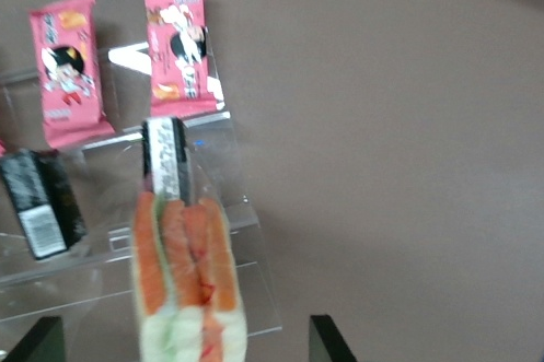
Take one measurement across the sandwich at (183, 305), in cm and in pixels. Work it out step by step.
True span ≈ 4.6 cm
Endpoints: (137, 310), (241, 299)
Span in pixels = √((241 - 137)² + (310 - 299)²) = 105 px
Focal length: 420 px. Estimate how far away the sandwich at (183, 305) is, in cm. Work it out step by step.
Distance from the camera = focal length · true span / span in pixels = 420 · 4.6 / 105 = 18.4 cm
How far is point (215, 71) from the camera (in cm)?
41.7
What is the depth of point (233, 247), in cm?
43.1
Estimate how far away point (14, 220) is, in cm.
42.3
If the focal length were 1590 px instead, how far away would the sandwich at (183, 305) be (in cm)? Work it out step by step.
Distance from the camera = focal length · true span / span in pixels = 1590 · 4.6 / 105 = 69.7 cm
